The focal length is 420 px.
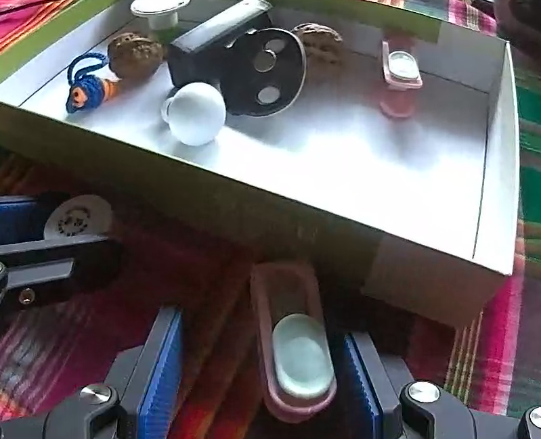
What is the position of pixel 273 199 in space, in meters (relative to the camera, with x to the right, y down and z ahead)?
(0.001, -0.005, 0.113)

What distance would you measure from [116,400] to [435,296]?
8.8 cm

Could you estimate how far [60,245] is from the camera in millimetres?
109

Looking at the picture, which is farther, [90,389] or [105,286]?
[105,286]

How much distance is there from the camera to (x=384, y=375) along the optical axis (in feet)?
0.281

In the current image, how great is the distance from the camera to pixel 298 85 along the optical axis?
17.5 centimetres

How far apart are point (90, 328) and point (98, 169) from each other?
59mm

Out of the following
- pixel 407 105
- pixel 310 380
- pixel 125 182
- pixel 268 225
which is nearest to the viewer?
pixel 310 380

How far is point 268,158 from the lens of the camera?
0.559ft

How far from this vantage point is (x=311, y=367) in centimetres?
9.8

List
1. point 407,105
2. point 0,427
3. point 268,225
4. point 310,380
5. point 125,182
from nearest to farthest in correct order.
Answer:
point 0,427, point 310,380, point 268,225, point 125,182, point 407,105

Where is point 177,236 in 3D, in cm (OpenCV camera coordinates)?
(-3.4, 0.6, 14.9)

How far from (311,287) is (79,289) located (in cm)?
6.8

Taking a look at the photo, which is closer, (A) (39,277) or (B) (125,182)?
(A) (39,277)

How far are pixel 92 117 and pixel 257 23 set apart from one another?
9.9 centimetres

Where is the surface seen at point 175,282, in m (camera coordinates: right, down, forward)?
(-0.032, 0.021, 0.138)

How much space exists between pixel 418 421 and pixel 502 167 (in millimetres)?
106

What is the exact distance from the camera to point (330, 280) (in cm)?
13.1

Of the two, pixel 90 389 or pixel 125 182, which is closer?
pixel 90 389

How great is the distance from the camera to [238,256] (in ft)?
0.471

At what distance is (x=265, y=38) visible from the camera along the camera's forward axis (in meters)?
0.185

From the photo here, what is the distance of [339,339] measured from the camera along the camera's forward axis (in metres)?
0.108

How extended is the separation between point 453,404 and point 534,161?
0.491ft
